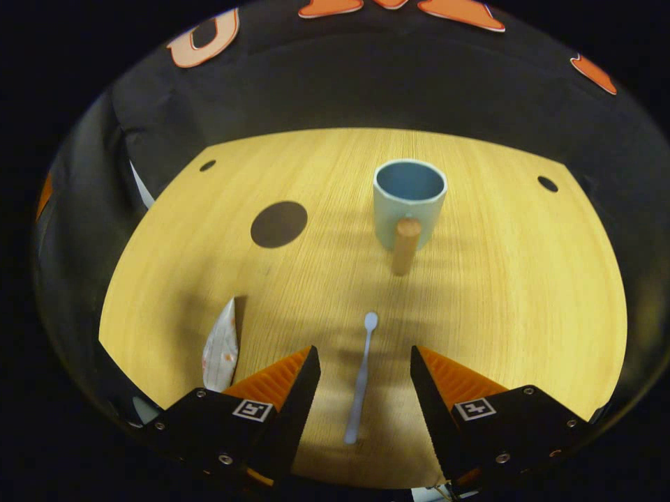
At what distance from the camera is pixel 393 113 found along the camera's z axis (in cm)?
40.4

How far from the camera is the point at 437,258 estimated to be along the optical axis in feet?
0.823

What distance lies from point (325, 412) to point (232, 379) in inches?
4.52

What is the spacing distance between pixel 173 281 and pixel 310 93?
51.6 centimetres

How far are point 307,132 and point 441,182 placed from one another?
43.7 centimetres

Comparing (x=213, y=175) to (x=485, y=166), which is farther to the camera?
(x=213, y=175)

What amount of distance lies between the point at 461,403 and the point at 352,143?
50.4 centimetres

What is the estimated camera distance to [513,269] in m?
0.219

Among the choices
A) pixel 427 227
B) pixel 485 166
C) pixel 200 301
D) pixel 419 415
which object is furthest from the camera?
pixel 485 166

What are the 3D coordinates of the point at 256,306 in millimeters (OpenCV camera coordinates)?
(-99, 77, 258)

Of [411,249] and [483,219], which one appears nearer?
[411,249]

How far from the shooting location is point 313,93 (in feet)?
1.275

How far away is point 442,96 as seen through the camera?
31.5cm

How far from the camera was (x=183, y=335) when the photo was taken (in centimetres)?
24.8

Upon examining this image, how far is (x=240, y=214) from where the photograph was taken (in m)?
0.368

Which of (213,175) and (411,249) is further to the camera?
(213,175)

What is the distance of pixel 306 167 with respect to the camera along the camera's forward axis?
41.0 cm

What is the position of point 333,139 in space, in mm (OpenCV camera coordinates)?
(-11, -292, 461)

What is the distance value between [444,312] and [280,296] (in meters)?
0.191

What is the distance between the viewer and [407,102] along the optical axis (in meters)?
0.364

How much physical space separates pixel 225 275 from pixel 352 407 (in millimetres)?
254

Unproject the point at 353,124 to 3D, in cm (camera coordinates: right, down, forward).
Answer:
(3.5, -35.2, 46.6)

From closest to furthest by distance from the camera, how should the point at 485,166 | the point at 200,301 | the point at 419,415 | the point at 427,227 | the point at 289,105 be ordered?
the point at 419,415 < the point at 427,227 < the point at 200,301 < the point at 485,166 < the point at 289,105
